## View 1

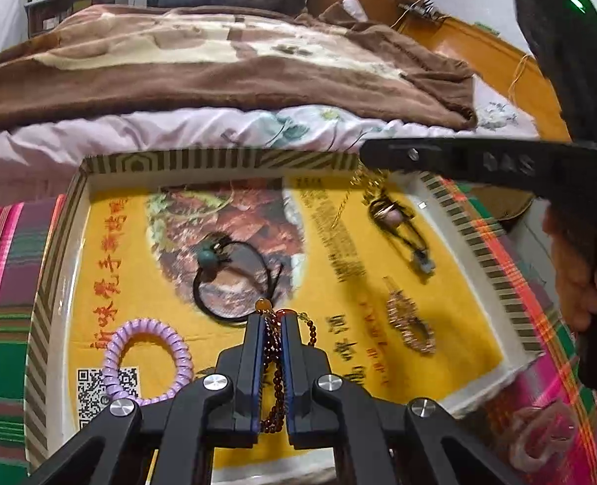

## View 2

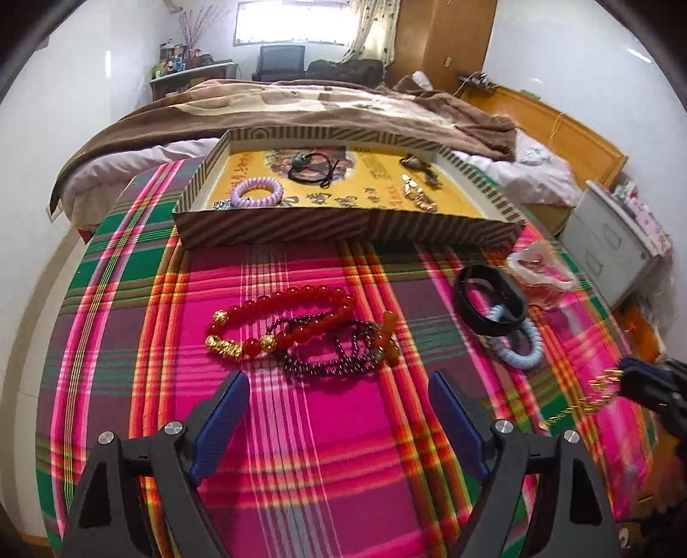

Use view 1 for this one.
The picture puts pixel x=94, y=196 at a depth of 8.1 inches.
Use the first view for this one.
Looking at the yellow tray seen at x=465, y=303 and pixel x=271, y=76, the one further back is pixel x=271, y=76.
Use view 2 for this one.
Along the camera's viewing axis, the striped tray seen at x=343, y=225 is 7.5 inches out.
